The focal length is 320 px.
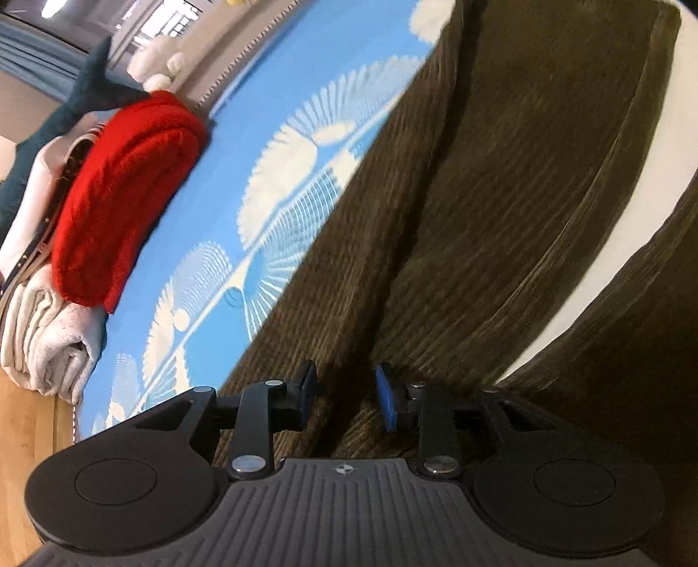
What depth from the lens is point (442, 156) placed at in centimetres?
18.8

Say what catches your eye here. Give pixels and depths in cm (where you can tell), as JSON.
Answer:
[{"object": "red blanket", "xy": [127, 192], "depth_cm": 57.8}, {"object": "plush shark", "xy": [87, 96]}]

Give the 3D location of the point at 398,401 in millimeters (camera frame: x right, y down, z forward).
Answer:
(15, 33, 94)

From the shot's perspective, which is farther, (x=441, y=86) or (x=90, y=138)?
(x=90, y=138)

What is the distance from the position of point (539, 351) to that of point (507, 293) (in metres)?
0.033

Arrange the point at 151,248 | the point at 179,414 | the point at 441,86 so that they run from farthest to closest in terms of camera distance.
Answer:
the point at 151,248 > the point at 441,86 > the point at 179,414

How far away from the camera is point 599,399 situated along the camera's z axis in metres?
0.093

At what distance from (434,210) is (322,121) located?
22.3 cm

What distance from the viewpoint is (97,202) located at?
1.771 feet

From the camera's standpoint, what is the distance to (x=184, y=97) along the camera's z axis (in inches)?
34.74

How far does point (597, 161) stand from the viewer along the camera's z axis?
0.126 metres

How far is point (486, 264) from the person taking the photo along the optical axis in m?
0.153

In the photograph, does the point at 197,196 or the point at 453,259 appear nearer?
the point at 453,259

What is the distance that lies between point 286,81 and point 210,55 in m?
0.679

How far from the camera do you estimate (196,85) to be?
0.870 metres

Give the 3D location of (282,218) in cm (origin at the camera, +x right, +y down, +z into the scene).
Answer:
(-6.6, -7.3, 31.0)

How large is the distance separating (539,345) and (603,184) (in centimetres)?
9.1

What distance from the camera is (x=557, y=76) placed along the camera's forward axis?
152 mm
